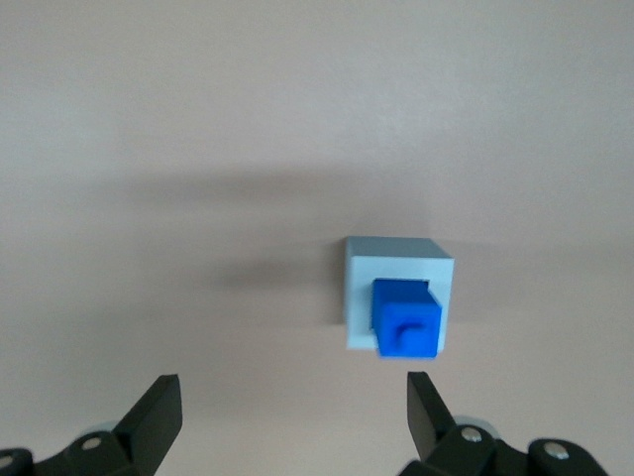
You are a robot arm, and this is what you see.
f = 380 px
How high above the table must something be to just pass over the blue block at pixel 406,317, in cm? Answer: Its top is 14.3 centimeters up.
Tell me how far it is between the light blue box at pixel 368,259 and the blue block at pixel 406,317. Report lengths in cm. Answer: About 6.9 centimeters, straight-line.
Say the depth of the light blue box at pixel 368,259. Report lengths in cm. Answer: Roughly 34.4 centimeters.
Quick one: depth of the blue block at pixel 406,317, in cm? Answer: Close to 29.4 centimeters.
